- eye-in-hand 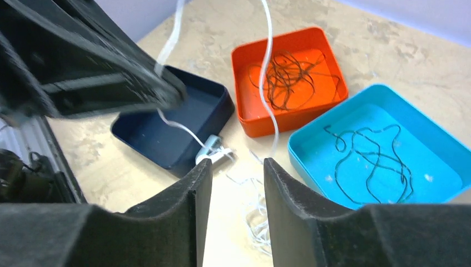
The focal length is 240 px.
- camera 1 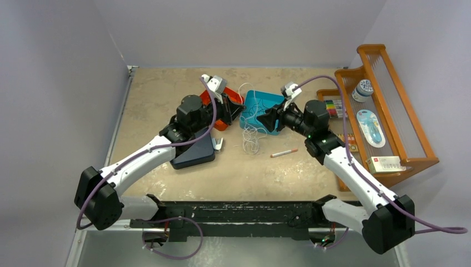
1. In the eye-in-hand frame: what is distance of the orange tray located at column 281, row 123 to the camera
Roughly 16.3 in
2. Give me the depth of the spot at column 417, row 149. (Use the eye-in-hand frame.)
Roughly 14.5 in
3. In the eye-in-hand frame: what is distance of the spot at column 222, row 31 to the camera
Roughly 24.2 in
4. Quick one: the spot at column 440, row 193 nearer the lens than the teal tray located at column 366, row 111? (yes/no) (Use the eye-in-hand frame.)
Yes
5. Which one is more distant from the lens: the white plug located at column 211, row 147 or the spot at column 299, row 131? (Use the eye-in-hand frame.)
The white plug located at column 211, row 147
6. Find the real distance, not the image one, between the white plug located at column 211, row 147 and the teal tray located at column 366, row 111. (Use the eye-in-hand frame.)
Roughly 11.0 in
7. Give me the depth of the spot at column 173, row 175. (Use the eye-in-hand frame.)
Roughly 17.2 in
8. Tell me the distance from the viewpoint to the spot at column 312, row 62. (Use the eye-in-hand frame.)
Roughly 19.5 in
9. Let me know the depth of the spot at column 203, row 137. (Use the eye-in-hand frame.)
Roughly 17.1 in
